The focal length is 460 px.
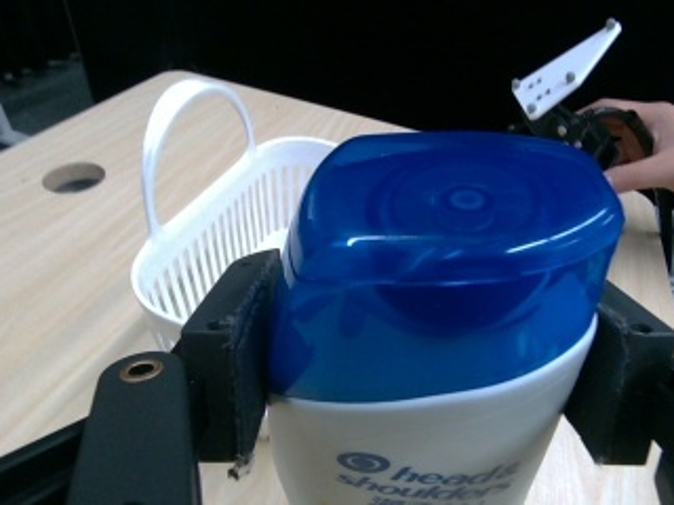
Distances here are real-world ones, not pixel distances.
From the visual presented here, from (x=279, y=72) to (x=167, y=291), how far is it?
102.7cm

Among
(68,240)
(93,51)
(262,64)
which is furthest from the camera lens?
(93,51)

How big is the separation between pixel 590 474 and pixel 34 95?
2281mm

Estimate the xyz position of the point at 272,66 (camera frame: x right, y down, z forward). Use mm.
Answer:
(-158, -462, 1143)

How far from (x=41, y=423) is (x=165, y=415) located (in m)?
0.25

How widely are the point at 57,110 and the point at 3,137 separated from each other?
0.30 m

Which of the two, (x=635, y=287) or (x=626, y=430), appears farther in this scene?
(x=635, y=287)

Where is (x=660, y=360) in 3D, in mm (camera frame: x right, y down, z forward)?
(51, 17, 69)

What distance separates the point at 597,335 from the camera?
0.251ft

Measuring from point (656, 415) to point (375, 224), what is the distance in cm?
5.5

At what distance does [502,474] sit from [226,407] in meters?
0.05

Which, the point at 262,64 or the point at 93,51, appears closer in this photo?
the point at 262,64

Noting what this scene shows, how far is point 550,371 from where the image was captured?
70mm

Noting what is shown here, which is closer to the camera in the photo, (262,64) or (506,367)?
(506,367)

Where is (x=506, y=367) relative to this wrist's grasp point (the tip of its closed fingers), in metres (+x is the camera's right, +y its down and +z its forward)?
(0.009, 0.010, -0.045)

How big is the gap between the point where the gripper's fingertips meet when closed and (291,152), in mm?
198

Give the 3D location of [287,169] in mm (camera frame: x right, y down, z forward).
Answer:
(-31, -54, 298)

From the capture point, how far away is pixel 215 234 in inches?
10.20

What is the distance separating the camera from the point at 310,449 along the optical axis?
0.08 meters

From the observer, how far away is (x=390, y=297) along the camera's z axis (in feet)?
0.20

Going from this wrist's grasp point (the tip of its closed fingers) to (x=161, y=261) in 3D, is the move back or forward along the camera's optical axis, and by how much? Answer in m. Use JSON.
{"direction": "forward", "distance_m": 0.106}

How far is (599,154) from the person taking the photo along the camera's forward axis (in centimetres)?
33.6

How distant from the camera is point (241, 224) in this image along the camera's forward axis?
0.28 meters

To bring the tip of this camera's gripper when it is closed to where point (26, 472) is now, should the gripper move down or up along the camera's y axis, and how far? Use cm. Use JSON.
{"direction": "down", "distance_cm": 2.2}

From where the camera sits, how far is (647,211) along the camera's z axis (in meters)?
0.44

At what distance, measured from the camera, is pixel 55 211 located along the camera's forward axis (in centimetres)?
38.0

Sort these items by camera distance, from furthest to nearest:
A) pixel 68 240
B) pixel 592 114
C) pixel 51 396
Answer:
pixel 68 240 → pixel 592 114 → pixel 51 396
